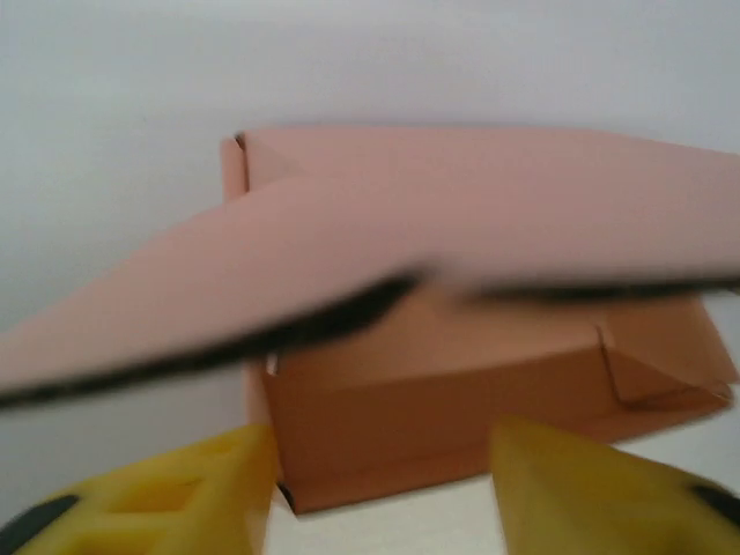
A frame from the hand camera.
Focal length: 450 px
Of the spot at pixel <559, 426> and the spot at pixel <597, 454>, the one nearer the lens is the spot at pixel <597, 454>.
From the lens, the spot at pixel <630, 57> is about eleven inches away.
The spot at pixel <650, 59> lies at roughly eleven inches from the camera.
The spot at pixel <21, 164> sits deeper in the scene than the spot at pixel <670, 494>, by four inches.
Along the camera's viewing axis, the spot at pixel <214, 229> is six inches out.
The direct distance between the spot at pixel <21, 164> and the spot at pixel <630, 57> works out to thirteen inches.
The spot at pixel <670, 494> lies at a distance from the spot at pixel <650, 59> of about twelve inches.
